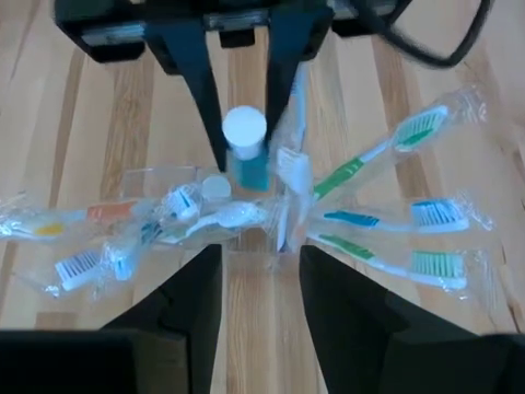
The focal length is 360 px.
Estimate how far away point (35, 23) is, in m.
0.454
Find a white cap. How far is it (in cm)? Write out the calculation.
Pixel: (245, 120)
Endpoints: (244, 106), (244, 159)
Apparent span = 159 - 106 = 53 px
True span ≈ 2.6 cm
Depth = focal length · true span / apparent span = 360 · 2.6 / 53 = 17.7 cm
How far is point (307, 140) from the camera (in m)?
0.380
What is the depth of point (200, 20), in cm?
16.7
